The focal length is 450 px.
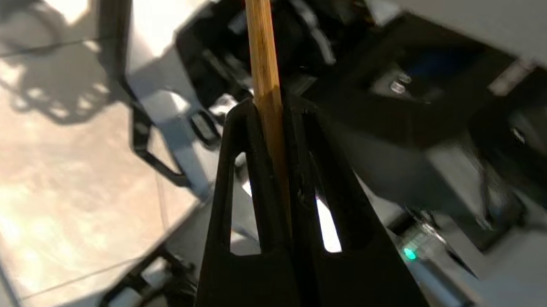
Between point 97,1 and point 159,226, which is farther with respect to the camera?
point 159,226

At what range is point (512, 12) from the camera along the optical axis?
0.208 metres

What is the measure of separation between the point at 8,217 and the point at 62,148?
0.618ft

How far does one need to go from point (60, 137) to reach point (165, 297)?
531 millimetres

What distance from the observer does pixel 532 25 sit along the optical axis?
8.15 inches

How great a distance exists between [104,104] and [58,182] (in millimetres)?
194

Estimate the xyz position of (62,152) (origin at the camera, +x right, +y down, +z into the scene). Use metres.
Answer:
(-0.420, -0.002, 0.865)

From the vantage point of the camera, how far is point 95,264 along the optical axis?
1.037 meters

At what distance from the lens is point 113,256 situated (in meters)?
1.046

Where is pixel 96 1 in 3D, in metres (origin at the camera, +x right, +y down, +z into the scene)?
(-0.310, -0.266, 0.757)

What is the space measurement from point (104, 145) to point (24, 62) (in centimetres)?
22.3

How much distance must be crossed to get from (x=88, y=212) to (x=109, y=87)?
0.295 m

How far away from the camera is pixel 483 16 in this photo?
0.219 meters

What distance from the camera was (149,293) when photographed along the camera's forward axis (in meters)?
0.461

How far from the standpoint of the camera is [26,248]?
0.934 m

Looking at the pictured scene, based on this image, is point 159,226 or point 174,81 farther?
point 159,226

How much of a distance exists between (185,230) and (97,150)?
513 millimetres

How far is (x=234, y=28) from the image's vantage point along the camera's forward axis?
667mm

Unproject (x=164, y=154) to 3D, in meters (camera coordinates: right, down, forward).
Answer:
(-0.179, 0.001, 0.728)

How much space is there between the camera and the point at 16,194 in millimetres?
867
